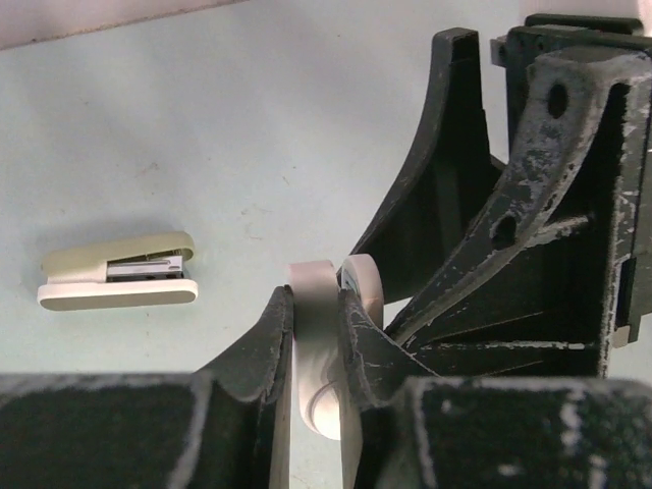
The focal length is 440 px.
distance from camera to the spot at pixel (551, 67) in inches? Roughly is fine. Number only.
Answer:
4
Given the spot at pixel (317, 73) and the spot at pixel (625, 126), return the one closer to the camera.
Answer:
spot at pixel (625, 126)
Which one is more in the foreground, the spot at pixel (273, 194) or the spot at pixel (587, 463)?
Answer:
spot at pixel (587, 463)
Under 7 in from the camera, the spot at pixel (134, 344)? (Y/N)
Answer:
N.
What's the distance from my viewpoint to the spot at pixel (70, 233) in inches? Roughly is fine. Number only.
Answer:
13
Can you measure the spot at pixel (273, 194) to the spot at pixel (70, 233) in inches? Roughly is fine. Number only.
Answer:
7
